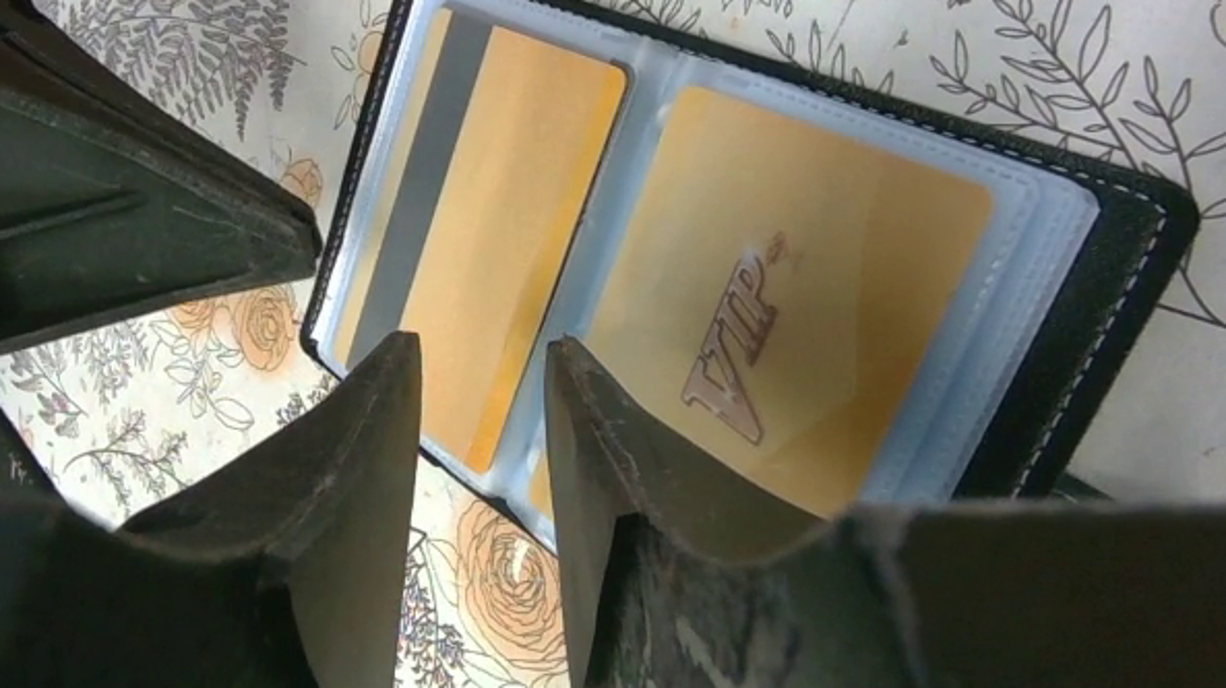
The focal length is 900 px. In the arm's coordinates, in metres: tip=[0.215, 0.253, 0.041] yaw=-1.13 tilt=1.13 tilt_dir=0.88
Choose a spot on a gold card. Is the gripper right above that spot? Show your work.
Gold card: at (803, 236)
Going straight down, the gripper lands at: (605, 349)
Offset right in the picture ≈ 0.043 m
Offset up in the picture ≈ 0.018 m
Picture right, in the arm's axes = (cos(yaw), sin(yaw)) = (cos(-1.13), sin(-1.13)) = (0.427, -0.904)
Picture up, in the arm's axes = (-sin(yaw), cos(yaw)) = (0.904, 0.427)
Move = offset right × picture right + offset up × picture up = 0.043 × (0.427, -0.904) + 0.018 × (0.904, 0.427) = (0.035, -0.031) m
Target = tip + move = (0.215, 0.253) + (0.035, -0.031) = (0.250, 0.222) m
Distance to move = √(0.035² + (-0.031)²) = 0.047 m
Lined up (within 0.02 m)? 0.047 ≥ 0.02, so no
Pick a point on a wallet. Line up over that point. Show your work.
Wallet: at (859, 277)
Going straight down, the gripper lands at: (605, 349)
Offset right in the picture ≈ 0.052 m
Offset up in the picture ≈ 0.012 m
Picture right, in the arm's axes = (cos(yaw), sin(yaw)) = (cos(-1.13), sin(-1.13)) = (0.427, -0.904)
Picture up, in the arm's axes = (-sin(yaw), cos(yaw)) = (0.904, 0.427)
Move = offset right × picture right + offset up × picture up = 0.052 × (0.427, -0.904) + 0.012 × (0.904, 0.427) = (0.033, -0.042) m
Target = tip + move = (0.215, 0.253) + (0.033, -0.042) = (0.248, 0.211) m
Distance to move = √(0.033² + (-0.042)²) = 0.053 m
Lined up before moving (within 0.02 m)? 0.053 ≥ 0.02, so no
